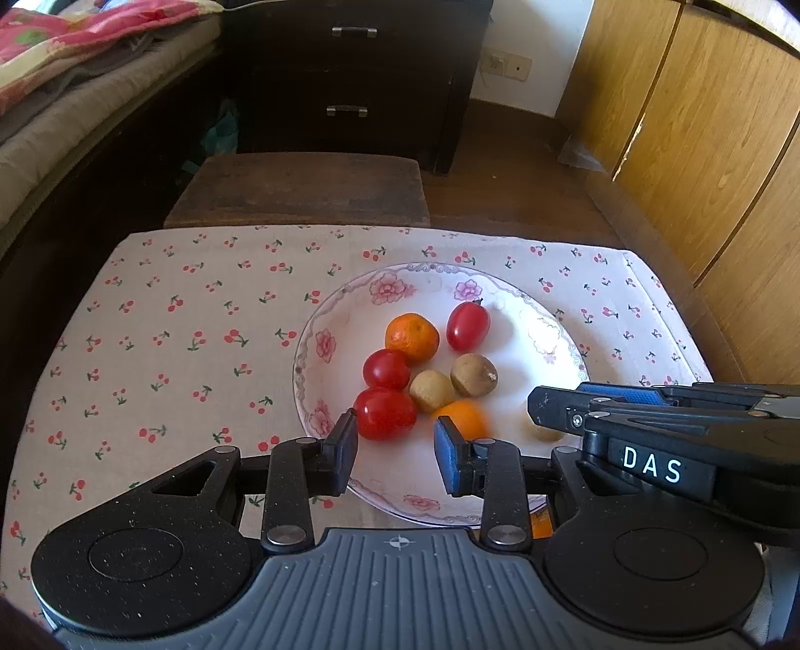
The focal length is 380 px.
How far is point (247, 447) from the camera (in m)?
0.200
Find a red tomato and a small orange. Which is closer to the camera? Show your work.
Red tomato: pixel (384, 411), depth ≈ 19.5 cm
Small orange: pixel (409, 335), depth ≈ 22.8 cm
Depths: 19.5 < 22.8
Answer: red tomato
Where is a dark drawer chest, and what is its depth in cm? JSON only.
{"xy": [323, 75], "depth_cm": 65.0}
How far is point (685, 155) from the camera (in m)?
0.575
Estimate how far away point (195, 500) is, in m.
0.066
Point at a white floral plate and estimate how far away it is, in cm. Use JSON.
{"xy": [529, 346], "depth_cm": 25.6}
